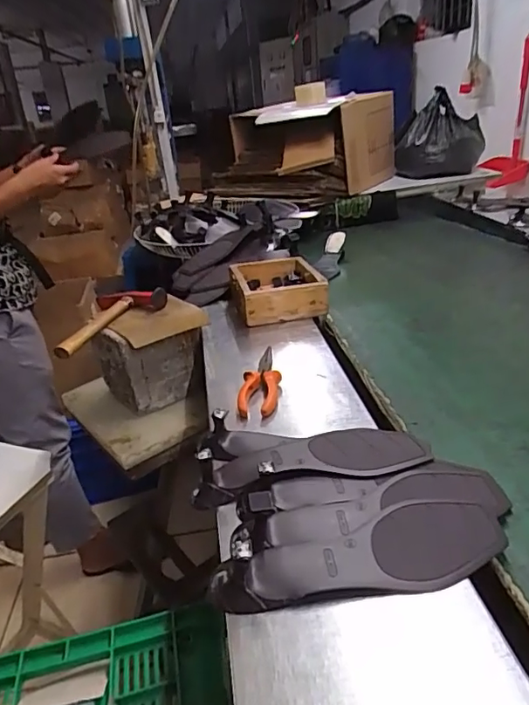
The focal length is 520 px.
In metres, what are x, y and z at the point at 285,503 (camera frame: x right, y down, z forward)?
(0.020, 0.146, 0.504)

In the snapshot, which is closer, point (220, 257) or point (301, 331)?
point (301, 331)

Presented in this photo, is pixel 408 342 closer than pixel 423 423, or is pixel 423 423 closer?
pixel 423 423

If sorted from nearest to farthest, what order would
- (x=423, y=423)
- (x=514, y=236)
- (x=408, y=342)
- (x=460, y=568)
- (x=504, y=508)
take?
(x=460, y=568)
(x=504, y=508)
(x=423, y=423)
(x=408, y=342)
(x=514, y=236)

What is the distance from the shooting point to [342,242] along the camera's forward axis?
1.343 m

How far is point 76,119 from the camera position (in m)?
1.330

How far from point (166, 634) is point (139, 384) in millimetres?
394

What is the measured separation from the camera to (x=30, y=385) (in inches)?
46.51

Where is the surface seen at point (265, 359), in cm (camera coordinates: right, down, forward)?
(0.2, 1.1, 75.4)

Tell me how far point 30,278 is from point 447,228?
1.104 m

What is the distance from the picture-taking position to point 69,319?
4.992 feet

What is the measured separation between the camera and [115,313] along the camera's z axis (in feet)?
3.048

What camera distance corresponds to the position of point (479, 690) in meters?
0.345

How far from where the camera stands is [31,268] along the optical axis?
122.1cm

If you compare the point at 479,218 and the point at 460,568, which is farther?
the point at 479,218

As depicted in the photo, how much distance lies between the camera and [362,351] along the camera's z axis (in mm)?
831

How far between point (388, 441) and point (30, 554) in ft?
3.270

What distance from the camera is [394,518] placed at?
1.553 feet

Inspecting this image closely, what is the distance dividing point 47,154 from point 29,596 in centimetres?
104.0

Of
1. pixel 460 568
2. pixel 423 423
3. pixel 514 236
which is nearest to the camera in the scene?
pixel 460 568

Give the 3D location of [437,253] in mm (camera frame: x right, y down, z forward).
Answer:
(441, -252, 1320)

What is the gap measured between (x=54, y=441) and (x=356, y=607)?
1053 mm

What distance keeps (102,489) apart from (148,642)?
1102mm
